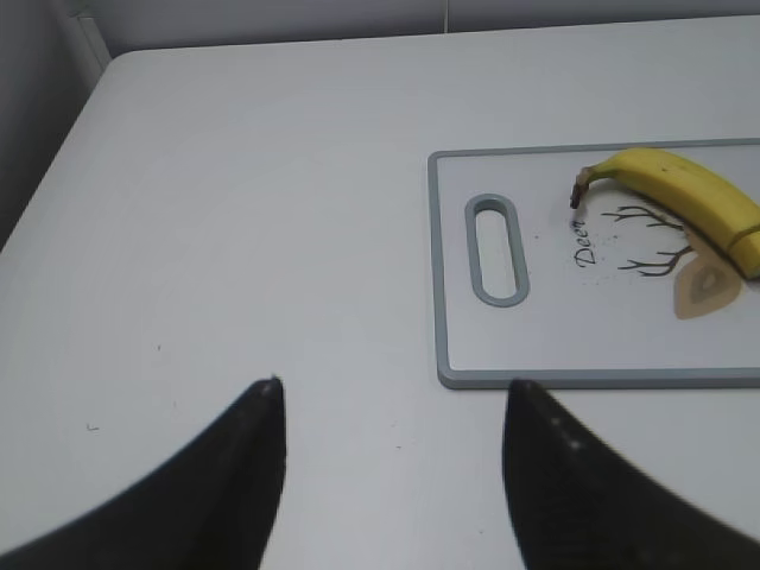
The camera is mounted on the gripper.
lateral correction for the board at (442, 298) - right
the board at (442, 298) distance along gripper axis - 27.7 cm
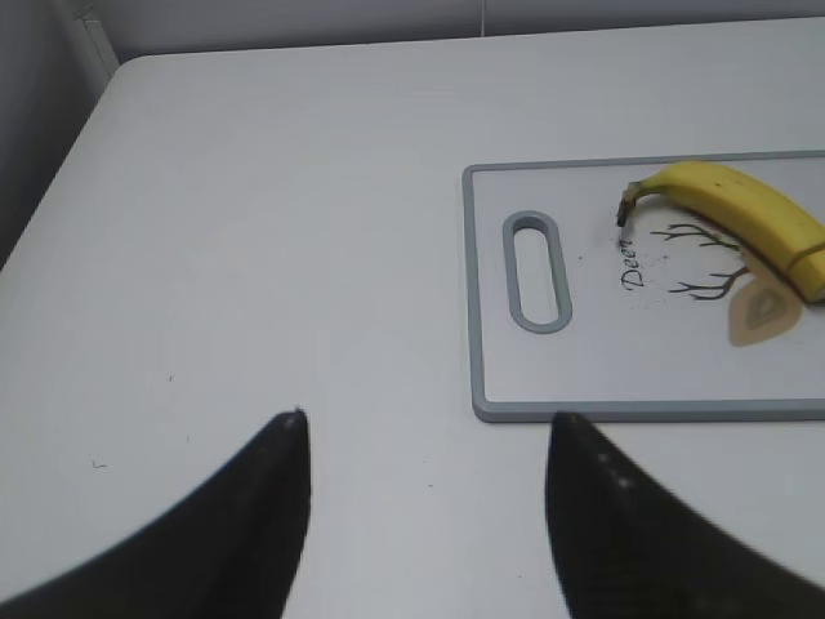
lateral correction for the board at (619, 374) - right
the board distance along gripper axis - 23.9 cm
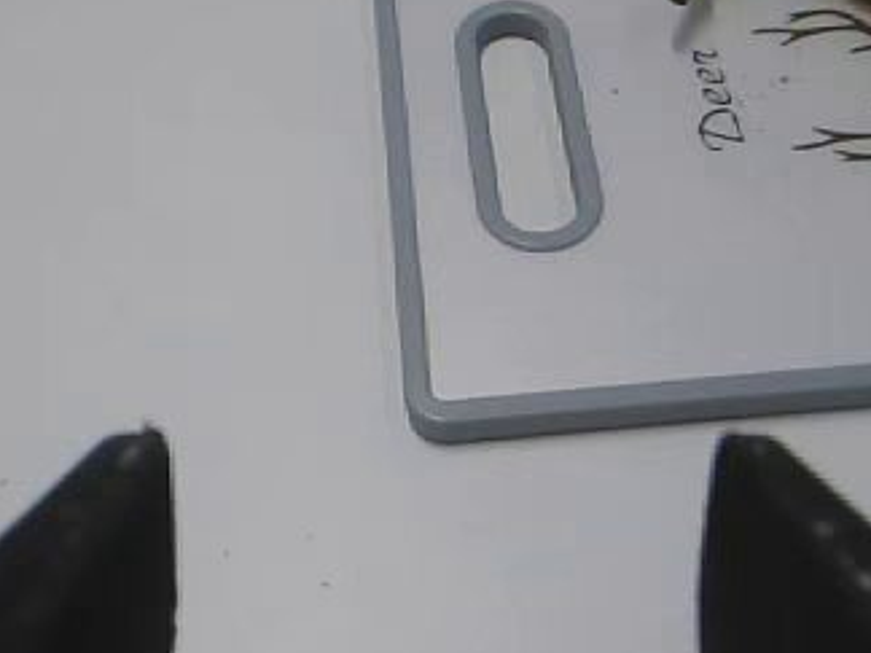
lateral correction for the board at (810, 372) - right
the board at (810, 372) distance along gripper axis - 23.1 cm
